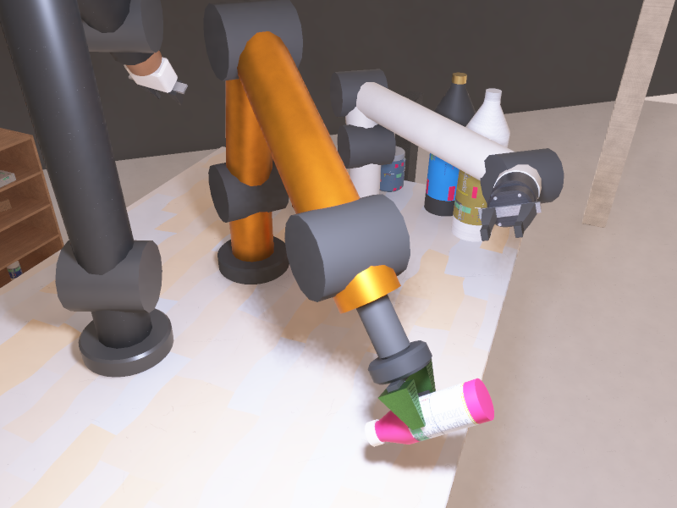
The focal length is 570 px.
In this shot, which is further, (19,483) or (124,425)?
(124,425)

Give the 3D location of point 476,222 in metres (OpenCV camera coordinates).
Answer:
(0.288, -0.066, 1.199)

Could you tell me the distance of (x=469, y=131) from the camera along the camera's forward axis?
3.318ft

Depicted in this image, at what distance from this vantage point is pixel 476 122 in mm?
1110

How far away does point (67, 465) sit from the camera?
0.739 meters

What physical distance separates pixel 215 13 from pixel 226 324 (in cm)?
49.2

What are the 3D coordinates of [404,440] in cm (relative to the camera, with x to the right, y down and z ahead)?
(7.7, 22.0, 67.5)

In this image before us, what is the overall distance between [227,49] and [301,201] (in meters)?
0.263

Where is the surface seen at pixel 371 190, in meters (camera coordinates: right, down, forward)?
(0.072, -0.139, 1.240)

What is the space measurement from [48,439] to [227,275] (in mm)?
416

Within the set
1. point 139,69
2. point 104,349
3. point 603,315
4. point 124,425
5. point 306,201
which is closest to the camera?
point 306,201

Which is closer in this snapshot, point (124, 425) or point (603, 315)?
point (124, 425)

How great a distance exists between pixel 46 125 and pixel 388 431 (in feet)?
1.775

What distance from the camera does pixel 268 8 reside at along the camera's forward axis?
81.2 cm

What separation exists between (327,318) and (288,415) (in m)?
0.224

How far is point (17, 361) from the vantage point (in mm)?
898

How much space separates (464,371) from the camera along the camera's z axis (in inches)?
35.21

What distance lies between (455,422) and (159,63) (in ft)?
2.495

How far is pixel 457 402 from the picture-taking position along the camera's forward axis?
0.641m

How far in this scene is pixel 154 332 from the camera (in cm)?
90.8

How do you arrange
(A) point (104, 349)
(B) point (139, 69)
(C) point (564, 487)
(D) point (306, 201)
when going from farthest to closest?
(C) point (564, 487), (B) point (139, 69), (A) point (104, 349), (D) point (306, 201)

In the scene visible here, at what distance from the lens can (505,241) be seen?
1.226 metres
